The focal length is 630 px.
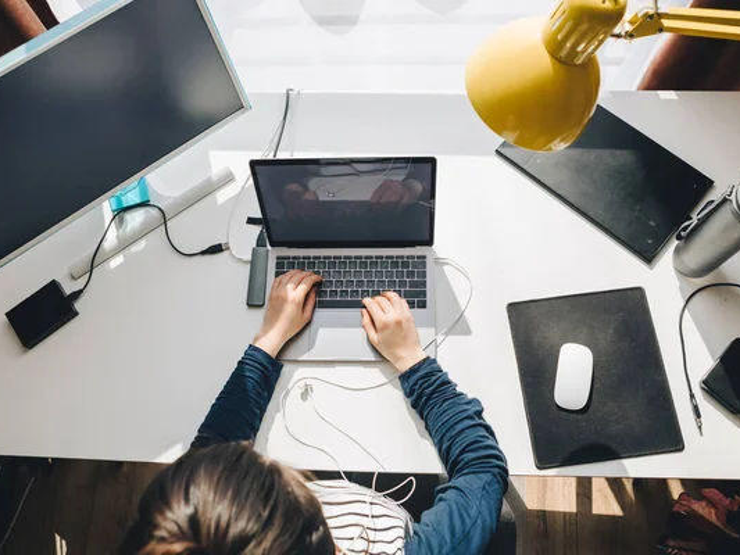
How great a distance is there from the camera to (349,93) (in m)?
1.28

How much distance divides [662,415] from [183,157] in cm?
99

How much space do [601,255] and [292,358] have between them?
58 centimetres

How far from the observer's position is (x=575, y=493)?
1564 mm

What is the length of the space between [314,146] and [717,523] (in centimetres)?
110

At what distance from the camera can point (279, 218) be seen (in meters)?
1.08

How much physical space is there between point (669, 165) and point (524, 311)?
0.41 meters

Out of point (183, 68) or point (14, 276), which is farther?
point (14, 276)

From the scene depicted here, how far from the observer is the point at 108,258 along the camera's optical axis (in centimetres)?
118

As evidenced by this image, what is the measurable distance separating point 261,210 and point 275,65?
618 millimetres

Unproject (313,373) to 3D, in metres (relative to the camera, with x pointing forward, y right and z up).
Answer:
(1.07, -0.10, -0.16)

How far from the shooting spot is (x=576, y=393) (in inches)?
39.7

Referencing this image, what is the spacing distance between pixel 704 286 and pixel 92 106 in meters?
1.04

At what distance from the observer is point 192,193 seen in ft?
3.97

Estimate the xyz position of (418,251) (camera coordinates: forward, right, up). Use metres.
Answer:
(1.12, 0.09, 0.05)

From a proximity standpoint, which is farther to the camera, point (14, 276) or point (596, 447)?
point (14, 276)

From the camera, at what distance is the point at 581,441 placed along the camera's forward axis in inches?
39.2

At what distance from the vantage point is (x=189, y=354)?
1102mm

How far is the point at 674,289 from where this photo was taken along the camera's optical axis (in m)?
1.08

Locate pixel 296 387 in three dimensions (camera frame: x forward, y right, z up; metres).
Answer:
(1.06, -0.12, -0.19)
